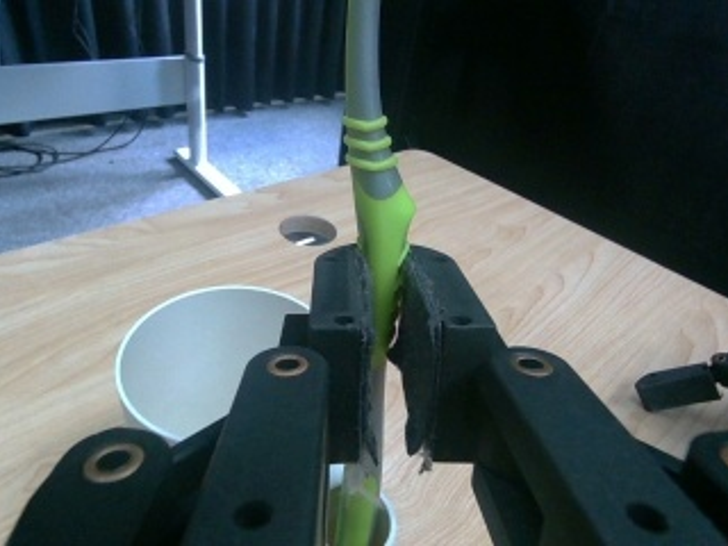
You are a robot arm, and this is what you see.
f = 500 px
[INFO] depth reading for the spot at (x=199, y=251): 375 millimeters
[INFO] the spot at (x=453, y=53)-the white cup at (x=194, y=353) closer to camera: The white cup at (x=194, y=353)
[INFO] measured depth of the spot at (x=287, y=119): 2424 millimeters
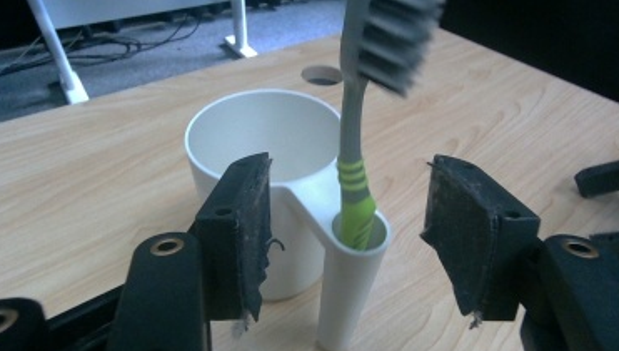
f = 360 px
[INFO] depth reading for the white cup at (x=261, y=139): 213 millimeters
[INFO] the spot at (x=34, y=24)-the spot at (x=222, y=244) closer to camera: The spot at (x=222, y=244)
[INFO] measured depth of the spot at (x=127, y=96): 365 millimeters
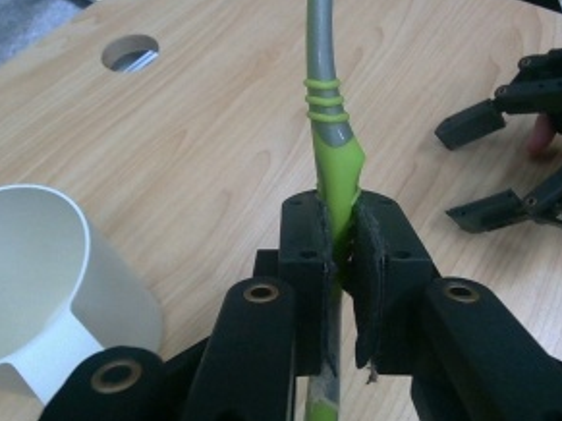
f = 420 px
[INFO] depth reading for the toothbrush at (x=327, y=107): 89 millimeters
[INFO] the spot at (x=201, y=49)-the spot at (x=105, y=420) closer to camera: The spot at (x=105, y=420)
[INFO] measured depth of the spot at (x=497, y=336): 60 millimeters
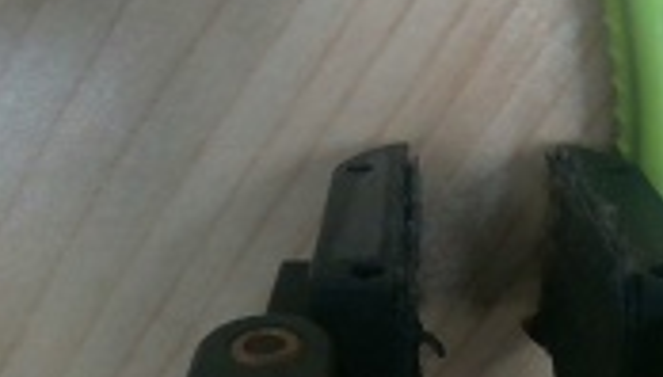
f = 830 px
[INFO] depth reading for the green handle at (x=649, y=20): 88 millimeters
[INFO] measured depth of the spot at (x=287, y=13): 103 millimeters
